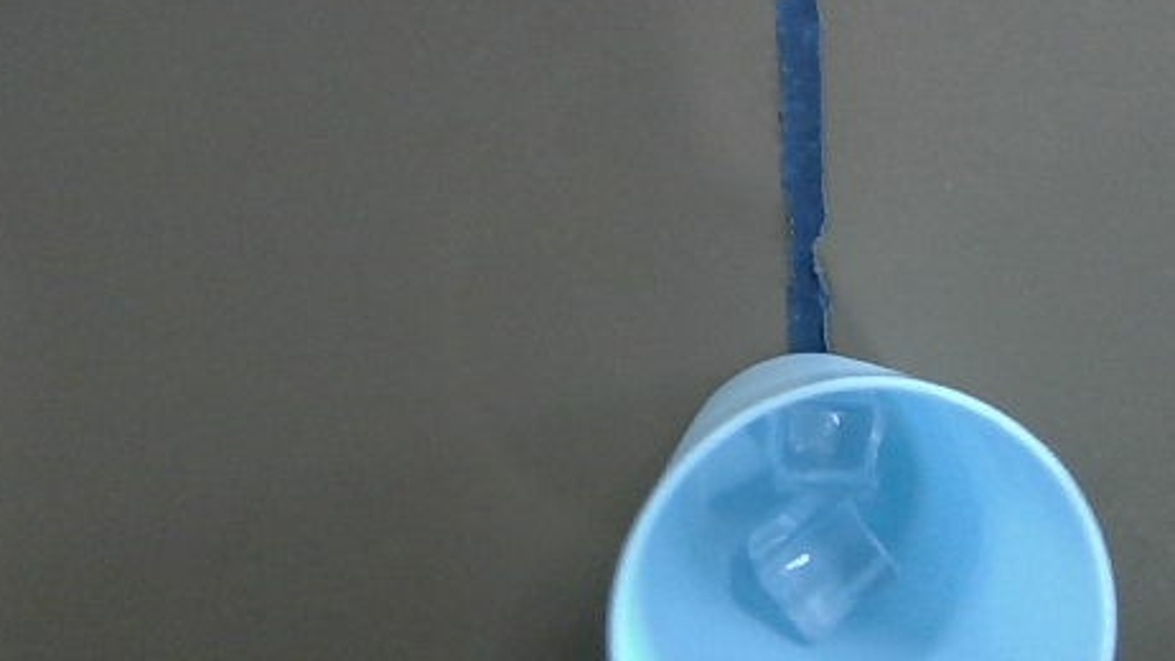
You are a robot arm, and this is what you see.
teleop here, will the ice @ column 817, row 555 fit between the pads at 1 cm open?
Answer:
No.
